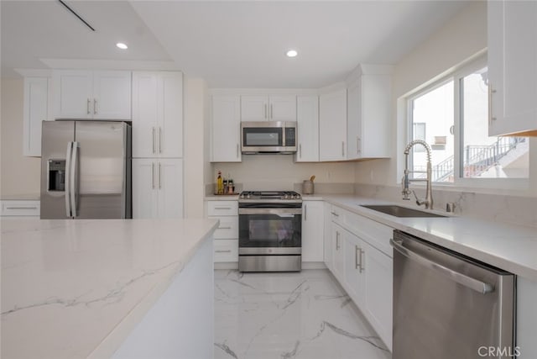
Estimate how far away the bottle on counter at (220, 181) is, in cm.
346.7
